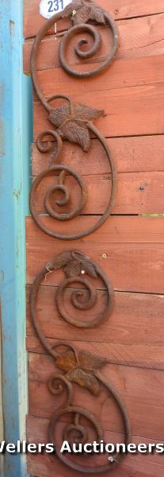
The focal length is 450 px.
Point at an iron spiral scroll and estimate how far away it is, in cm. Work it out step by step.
Position in the image: (78, 359)
Opposite edges: (68, 251), (87, 472)
Size in pixels = √((87 - 68)² + (472 - 251)²) = 222 px
Real size ≈ 51.9 cm
Depth = focal length × real size / size in pixels = 450 × 51.9 / 222 = 105.2 cm
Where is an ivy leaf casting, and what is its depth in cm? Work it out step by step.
Position in the image: (74, 122)
Opposite edges: (50, 111), (88, 130)
Size in pixels = √((88 - 50)² + (130 - 111)²) = 42 px
Real size ≈ 9.6 cm
Depth = focal length × real size / size in pixels = 450 × 9.6 / 42 = 102.9 cm
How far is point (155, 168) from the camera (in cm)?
98.9
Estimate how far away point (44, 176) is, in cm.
106.8
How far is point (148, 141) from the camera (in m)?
0.988
